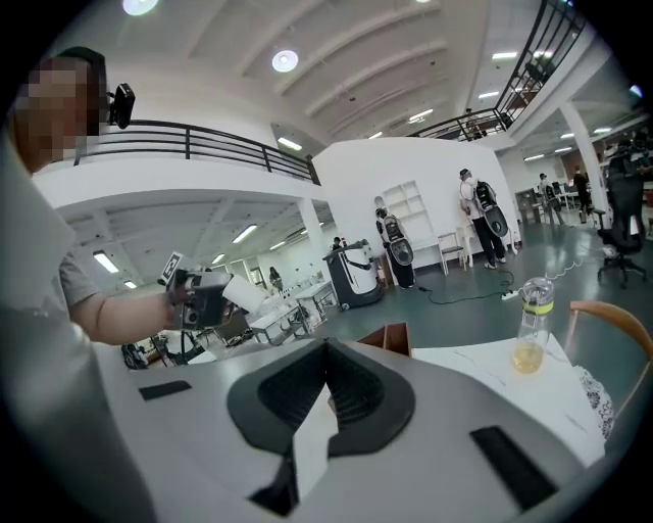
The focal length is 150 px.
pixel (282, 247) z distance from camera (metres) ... 6.68
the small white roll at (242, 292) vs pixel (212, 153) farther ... pixel (212, 153)
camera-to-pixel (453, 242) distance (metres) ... 2.51
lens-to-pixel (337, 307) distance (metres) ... 2.86
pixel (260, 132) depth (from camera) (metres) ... 2.77
